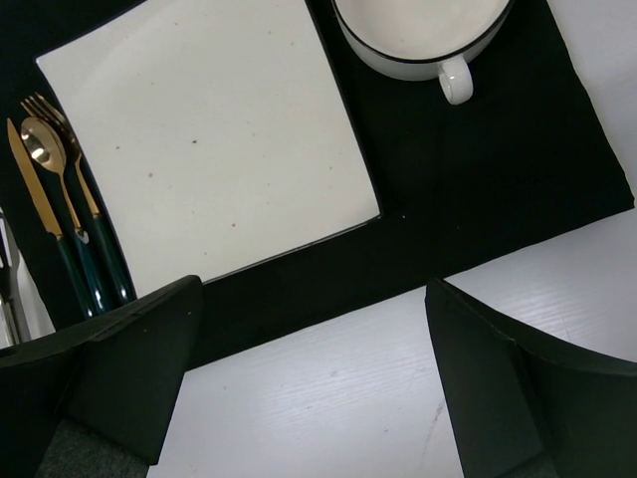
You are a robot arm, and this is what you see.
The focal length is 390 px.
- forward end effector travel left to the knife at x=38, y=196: 0.166 m
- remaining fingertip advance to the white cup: 0.184 m
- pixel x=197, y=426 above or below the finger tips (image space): below
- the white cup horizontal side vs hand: right
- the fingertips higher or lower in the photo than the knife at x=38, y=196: lower
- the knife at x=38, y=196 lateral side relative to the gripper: left
